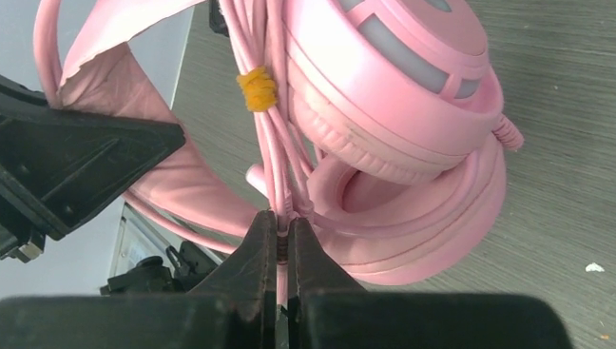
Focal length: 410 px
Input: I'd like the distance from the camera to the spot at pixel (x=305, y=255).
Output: 4.0 in.
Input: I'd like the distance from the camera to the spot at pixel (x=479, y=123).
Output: 5.7 in.
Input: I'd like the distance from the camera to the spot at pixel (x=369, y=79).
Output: 5.3 in.
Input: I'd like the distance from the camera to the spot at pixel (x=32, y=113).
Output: 7.3 in.
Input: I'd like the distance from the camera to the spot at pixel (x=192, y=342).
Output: 1.2 in.
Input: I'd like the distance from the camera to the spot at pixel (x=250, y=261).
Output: 3.9 in.
